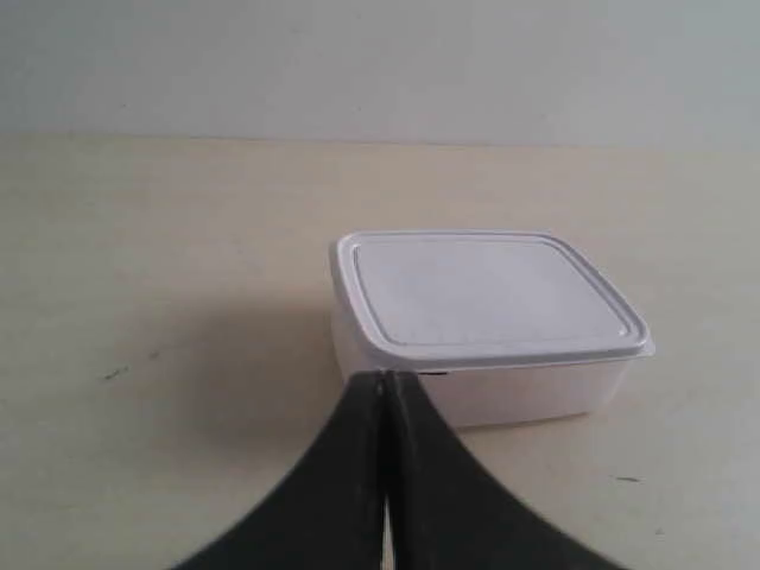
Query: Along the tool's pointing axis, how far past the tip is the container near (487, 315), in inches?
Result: Around 8.4 in forward.
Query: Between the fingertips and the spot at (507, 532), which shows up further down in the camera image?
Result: In the camera image, the spot at (507, 532) appears further down.
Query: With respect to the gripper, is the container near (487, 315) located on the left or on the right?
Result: From what I can see, right.
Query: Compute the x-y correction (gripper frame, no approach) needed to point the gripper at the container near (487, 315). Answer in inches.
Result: Move the gripper 2.5 in right and 3.2 in down.
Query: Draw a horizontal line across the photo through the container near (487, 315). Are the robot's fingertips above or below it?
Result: In the photo, the robot's fingertips are below the container near (487, 315).
